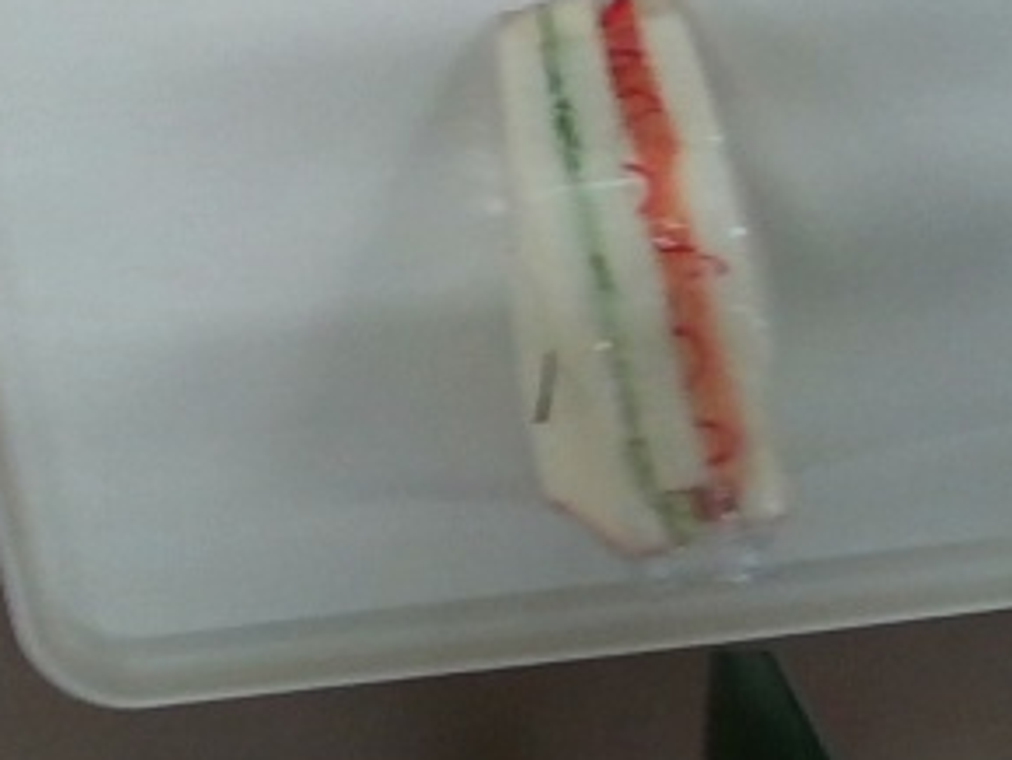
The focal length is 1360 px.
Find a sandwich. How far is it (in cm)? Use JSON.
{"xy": [639, 260], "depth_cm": 33.0}
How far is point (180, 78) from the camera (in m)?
0.373
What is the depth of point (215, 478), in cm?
41.0
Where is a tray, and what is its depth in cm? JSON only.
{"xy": [204, 71], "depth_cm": 37.3}
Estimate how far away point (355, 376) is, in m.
0.401
